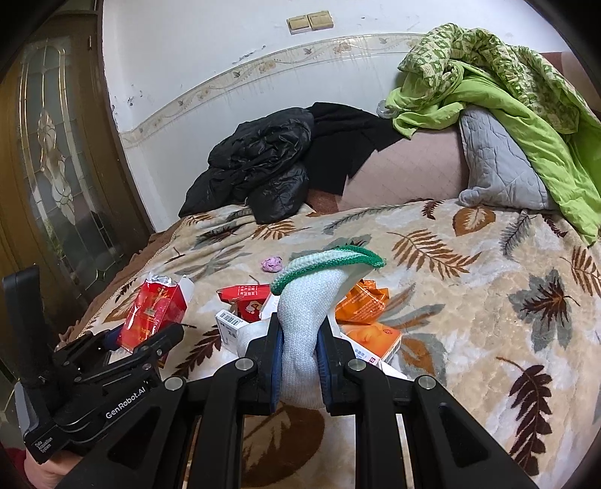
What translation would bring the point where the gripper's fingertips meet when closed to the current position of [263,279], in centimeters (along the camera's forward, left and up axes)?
(25.4, 5.6, 0.4)

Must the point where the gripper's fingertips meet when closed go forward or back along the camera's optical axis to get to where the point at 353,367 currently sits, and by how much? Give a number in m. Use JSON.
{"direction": "back", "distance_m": 0.055}

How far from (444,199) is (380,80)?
513 millimetres

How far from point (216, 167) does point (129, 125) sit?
752 millimetres

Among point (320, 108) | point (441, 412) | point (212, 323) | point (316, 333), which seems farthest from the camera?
point (320, 108)

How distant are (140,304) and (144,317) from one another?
1.8 cm

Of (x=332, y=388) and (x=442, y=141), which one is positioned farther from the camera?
(x=442, y=141)

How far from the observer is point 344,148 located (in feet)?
1.865

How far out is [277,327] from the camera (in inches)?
4.16

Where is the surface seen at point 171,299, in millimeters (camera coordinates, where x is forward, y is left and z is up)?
(183, 112, -35)

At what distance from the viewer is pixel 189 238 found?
2.065 ft

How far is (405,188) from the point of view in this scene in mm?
549

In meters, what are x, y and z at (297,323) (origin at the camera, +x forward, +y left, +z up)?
(0.103, 0.000, -0.029)

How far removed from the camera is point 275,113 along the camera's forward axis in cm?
63.9

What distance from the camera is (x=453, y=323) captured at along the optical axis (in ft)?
0.692

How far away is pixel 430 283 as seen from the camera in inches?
10.58

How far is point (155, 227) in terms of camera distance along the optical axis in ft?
3.449

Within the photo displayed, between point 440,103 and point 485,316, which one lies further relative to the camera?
point 440,103

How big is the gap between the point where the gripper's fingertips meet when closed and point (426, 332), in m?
0.170

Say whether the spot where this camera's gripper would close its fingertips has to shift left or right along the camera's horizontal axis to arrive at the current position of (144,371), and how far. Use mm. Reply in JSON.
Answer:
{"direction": "left", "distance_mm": 94}

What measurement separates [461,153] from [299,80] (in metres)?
0.622

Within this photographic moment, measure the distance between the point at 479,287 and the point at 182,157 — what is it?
1.144 m

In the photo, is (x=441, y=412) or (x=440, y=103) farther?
(x=440, y=103)

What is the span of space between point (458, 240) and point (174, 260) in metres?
0.628

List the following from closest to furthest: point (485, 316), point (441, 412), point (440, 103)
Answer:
point (441, 412)
point (485, 316)
point (440, 103)

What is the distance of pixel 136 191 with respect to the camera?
0.930 meters

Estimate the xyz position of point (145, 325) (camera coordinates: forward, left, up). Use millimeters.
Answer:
(167, 133, -57)
